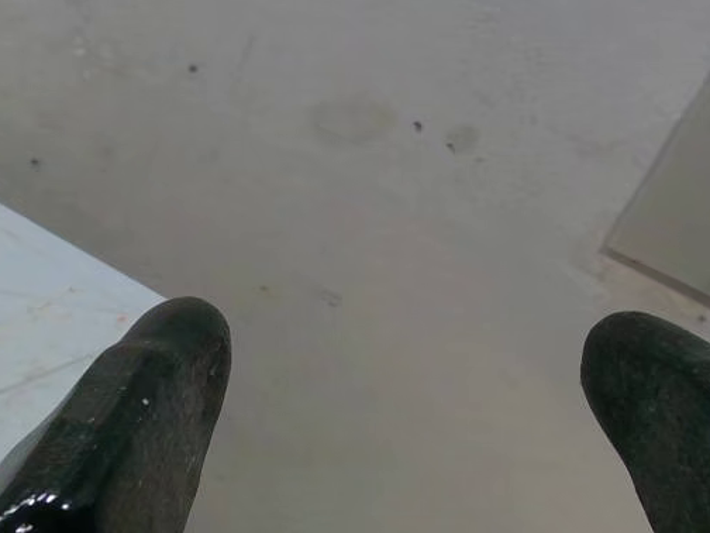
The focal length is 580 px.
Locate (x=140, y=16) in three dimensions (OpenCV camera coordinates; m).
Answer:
(-0.207, -0.241, 0.564)

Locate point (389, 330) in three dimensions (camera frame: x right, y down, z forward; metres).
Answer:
(0.033, 0.061, 0.541)

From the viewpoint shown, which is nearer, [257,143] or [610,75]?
[610,75]

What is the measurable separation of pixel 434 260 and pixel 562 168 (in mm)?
132

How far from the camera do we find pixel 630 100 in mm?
429

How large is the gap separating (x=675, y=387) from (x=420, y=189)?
43.3 centimetres

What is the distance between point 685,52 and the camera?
410 mm

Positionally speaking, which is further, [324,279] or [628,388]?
[324,279]

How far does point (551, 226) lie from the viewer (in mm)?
468

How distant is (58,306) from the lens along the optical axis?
12.91 inches

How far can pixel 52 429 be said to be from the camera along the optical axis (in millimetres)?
62

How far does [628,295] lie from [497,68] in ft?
0.690

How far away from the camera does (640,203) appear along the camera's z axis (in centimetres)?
43.9

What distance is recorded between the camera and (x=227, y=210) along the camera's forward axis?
0.576 metres

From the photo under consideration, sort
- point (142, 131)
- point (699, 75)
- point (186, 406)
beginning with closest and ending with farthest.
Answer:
point (186, 406)
point (699, 75)
point (142, 131)

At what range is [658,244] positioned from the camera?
43.9 centimetres

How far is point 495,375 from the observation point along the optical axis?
513mm

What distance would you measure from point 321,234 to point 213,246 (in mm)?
123

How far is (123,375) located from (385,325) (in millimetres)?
476

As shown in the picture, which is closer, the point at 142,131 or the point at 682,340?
the point at 682,340

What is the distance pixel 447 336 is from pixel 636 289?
163 mm

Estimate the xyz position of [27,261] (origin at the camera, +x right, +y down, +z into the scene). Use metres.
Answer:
(-0.200, -0.003, 0.354)

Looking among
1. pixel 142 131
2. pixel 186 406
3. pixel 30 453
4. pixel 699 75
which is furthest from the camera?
pixel 142 131
